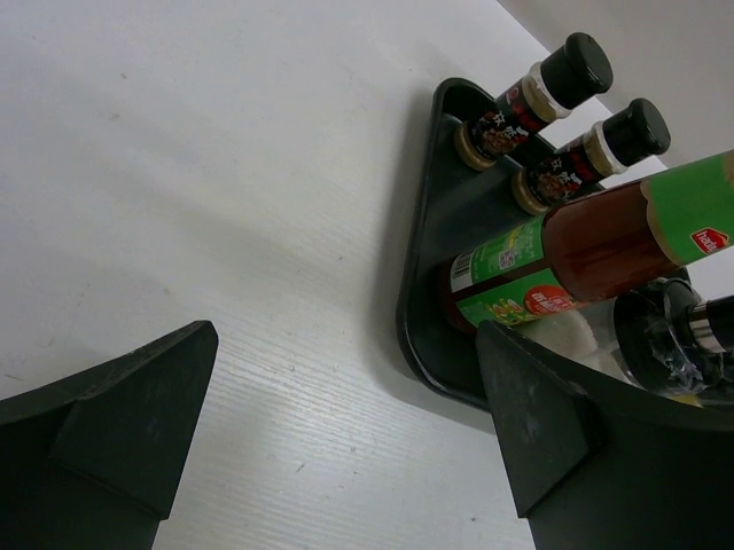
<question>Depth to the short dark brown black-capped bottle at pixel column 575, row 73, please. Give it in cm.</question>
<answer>Around 26.5 centimeters.</answer>
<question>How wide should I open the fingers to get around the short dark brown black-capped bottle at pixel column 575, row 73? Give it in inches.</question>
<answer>Around 1.4 inches.</answer>
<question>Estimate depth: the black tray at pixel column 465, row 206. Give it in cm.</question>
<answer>Around 32.5 centimeters.</answer>
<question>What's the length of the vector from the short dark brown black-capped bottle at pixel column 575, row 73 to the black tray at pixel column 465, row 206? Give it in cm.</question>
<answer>Around 10.6 centimeters.</answer>
